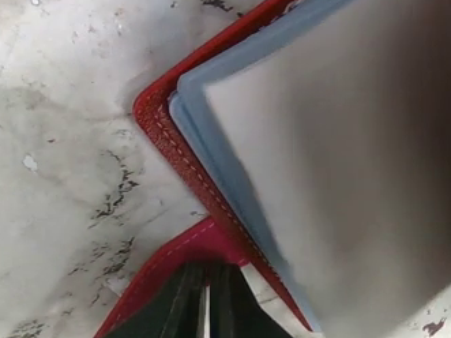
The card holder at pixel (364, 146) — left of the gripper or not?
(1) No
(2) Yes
1
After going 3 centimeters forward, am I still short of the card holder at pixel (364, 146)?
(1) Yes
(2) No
2
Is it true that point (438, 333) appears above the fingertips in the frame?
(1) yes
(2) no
2
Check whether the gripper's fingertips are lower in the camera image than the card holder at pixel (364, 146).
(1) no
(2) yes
2
